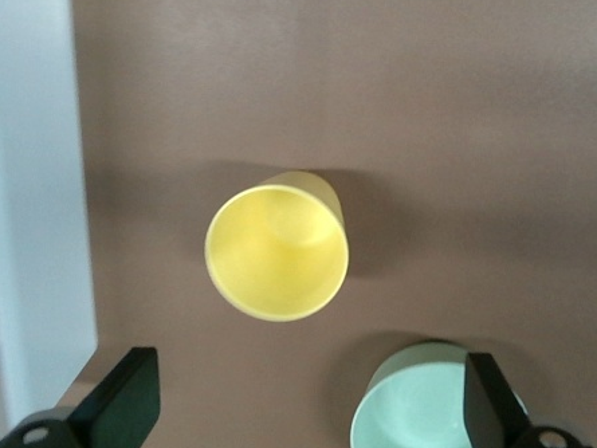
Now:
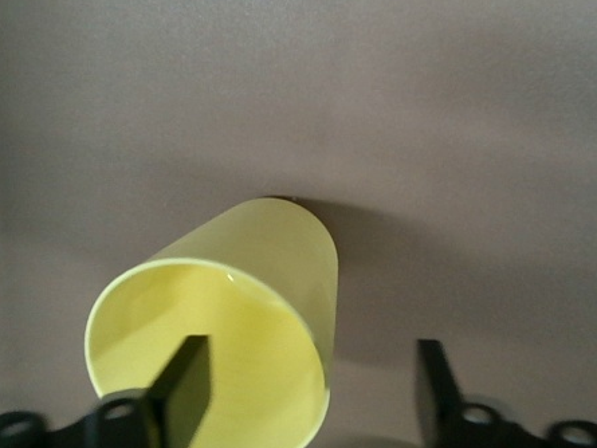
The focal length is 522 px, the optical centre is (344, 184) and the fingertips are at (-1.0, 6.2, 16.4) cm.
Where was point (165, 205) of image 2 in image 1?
[221, 186]
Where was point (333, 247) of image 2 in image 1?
[336, 198]
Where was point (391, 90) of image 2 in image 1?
[359, 94]
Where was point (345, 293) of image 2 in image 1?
[349, 229]
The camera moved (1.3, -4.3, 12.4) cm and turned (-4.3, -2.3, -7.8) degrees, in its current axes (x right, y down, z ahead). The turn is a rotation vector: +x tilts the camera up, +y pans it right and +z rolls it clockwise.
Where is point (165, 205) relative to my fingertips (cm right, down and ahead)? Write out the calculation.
In image 1: (221, 186)
Lens distortion: small
Without the rotation = (221, 186) rotated by (4.3, 2.3, 7.8) degrees = (246, 132)
Disparity in x = 246 - 165 = 81 px
Pixels from centre = 246 - 344 = -98 px
Depth = (focal length * move right - pixels from centre * move ahead) / disparity = (522 * 1.3 - (-98) * 12.4) / 81 = (678.6 - (-1215.2)) / 81 = 1893.8 / 81 = 23.4 cm
Right of the camera = (x - centre x) * depth / focal length = (165 - 344) * 23.4 / 522 = -8.0 cm
Down from the camera = (y - centre y) * depth / focal length = (205 - 184) * 23.4 / 522 = 0.9 cm
From the fingertips = (right, down, depth) - fingertips = (-8.0, 0.9, 23.4) - (-1.0, 6.2, 16.4) = (-7.0, -5.3, 7.0) cm
Would closing now pinch that exact spot? no
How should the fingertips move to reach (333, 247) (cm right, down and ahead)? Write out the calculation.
In image 1: (336, 198)
Lens distortion: small
Without the rotation = (336, 198) rotated by (4.3, 2.3, 7.8) degrees = (358, 159)
Disparity in y = 159 - 247 = -88 px
Pixels from centre = 159 - 184 = -25 px
Depth = (focal length * move down - pixels from centre * move ahead) / disparity = (522 * (-4.3) - (-25) * 12.4) / (-88) = (-2244.6 - (-310)) / (-88) = -1934.6 / (-88) = 22.0 cm
Right of the camera = (x - centre x) * depth / focal length = (333 - 344) * 22.0 / 522 = -0.5 cm
Down from the camera = (y - centre y) * depth / focal length = (247 - 184) * 22.0 / 522 = 2.7 cm
From the fingertips = (right, down, depth) - fingertips = (-0.5, 2.7, 22.0) - (-1.0, 6.2, 16.4) = (0.5, -3.5, 5.6) cm
Would closing now pinch that exact spot? no
